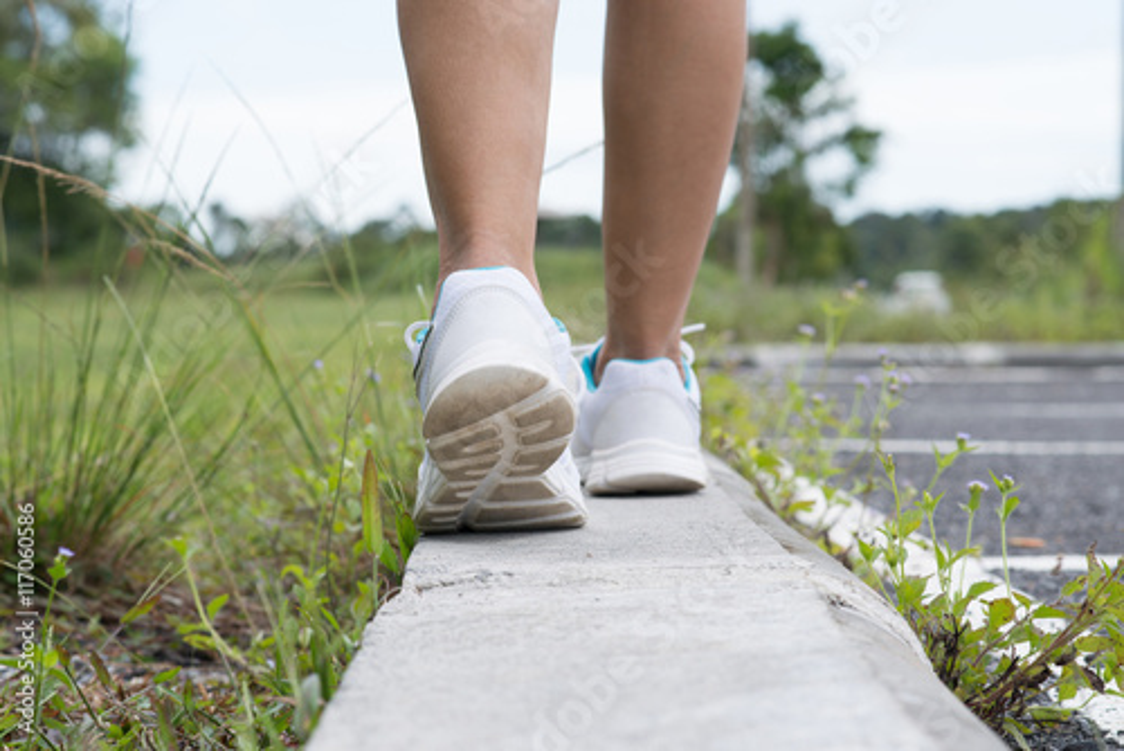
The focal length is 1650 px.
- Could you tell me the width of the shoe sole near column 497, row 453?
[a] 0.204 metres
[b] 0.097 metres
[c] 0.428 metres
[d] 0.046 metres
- b
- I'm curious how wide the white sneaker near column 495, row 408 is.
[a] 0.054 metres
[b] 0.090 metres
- b
